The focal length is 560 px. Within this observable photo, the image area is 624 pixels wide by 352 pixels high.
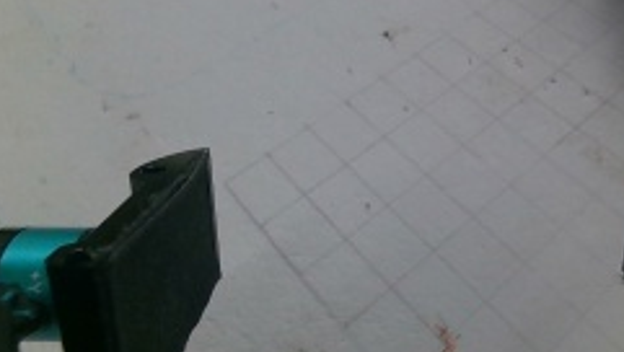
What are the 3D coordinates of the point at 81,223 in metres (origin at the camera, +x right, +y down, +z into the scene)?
(-0.082, 0.017, 0.212)

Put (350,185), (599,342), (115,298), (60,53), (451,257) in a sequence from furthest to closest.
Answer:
1. (60,53)
2. (350,185)
3. (451,257)
4. (599,342)
5. (115,298)

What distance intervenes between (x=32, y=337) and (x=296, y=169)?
5.52 inches

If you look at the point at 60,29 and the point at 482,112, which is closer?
the point at 482,112

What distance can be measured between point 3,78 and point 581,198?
0.804ft

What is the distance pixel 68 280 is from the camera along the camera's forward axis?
6.9 centimetres

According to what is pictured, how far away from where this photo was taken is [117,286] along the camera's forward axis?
7.1 centimetres

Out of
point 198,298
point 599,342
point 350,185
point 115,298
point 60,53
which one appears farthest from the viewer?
point 60,53

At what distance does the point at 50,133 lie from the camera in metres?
0.238

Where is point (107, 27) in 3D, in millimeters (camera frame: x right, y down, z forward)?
(-95, -70, 270)

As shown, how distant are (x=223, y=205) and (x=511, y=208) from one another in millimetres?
103

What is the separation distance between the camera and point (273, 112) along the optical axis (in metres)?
0.230

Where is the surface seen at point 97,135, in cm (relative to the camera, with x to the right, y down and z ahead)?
(-8.5, -1.6, 23.4)

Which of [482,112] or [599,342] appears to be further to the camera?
[482,112]

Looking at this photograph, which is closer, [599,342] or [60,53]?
[599,342]

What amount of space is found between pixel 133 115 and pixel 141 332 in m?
0.175

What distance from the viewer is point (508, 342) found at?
17.0cm

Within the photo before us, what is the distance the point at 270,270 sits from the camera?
193mm

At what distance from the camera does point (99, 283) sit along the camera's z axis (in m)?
0.069

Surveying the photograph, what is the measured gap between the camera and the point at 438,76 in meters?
0.231

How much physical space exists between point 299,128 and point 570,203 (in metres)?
0.106

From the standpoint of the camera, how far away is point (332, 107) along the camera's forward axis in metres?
0.229
